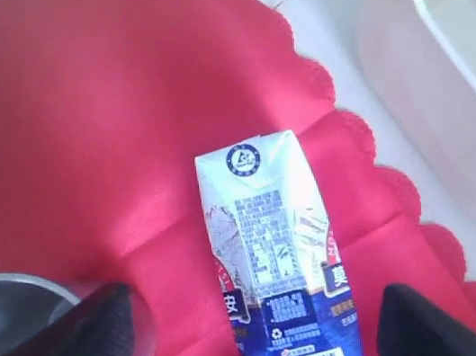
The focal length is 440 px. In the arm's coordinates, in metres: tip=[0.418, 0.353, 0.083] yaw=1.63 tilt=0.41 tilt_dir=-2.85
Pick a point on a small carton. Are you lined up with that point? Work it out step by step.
Small carton: pixel (277, 314)
Spot straight below the gripper: (268, 286)
Error right in the picture: about 0.003 m
Error up in the picture: about -0.010 m
Picture right, in the arm's axes = (cos(yaw), sin(yaw)) = (cos(1.63), sin(1.63)) = (-0.059, 0.998)
Picture up, in the arm's axes = (-sin(yaw), cos(yaw)) = (-0.998, -0.059)
Move = error right * picture right + error up * picture up = 0.003 * (-0.059, 0.998) + (-0.010) * (-0.998, -0.059) = (0.010, 0.004) m
New position = tip + move = (0.418, 0.353) + (0.010, 0.004) = (0.428, 0.357) m
Distance to move = sqrt(0.010^2 + 0.004^2) = 0.011 m
Lined up (within 0.02 m)? 0.011 < 0.02, so yes
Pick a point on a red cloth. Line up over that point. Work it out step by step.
Red cloth: pixel (76, 138)
Spot straight below the gripper: (268, 286)
Error right in the picture: about -0.101 m
Error up in the picture: about 0.063 m
Picture right, in the arm's axes = (cos(yaw), sin(yaw)) = (cos(1.63), sin(1.63)) = (-0.059, 0.998)
Picture up, in the arm's axes = (-sin(yaw), cos(yaw)) = (-0.998, -0.059)
Move = error right * picture right + error up * picture up = -0.101 * (-0.059, 0.998) + 0.063 * (-0.998, -0.059) = (-0.057, -0.105) m
New position = tip + move = (0.418, 0.353) + (-0.057, -0.105) = (0.361, 0.248) m
Distance to move = sqrt((-0.057)^2 + (-0.105)^2) = 0.119 m
Lined up before the move (within 0.02 m)? 0.119 >= 0.02, so no
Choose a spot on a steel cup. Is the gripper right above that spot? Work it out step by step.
Steel cup: pixel (8, 304)
Spot straight below the gripper: (268, 286)
Error right in the picture: about -0.115 m
Error up in the picture: about -0.014 m
Picture right, in the arm's axes = (cos(yaw), sin(yaw)) = (cos(1.63), sin(1.63)) = (-0.059, 0.998)
Picture up, in the arm's axes = (-sin(yaw), cos(yaw)) = (-0.998, -0.059)
Move = error right * picture right + error up * picture up = -0.115 * (-0.059, 0.998) + (-0.014) * (-0.998, -0.059) = (0.021, -0.114) m
New position = tip + move = (0.418, 0.353) + (0.021, -0.114) = (0.439, 0.239) m
Distance to move = sqrt(0.021^2 + (-0.114)^2) = 0.116 m
Lined up (within 0.02 m)? 0.116 >= 0.02, so no
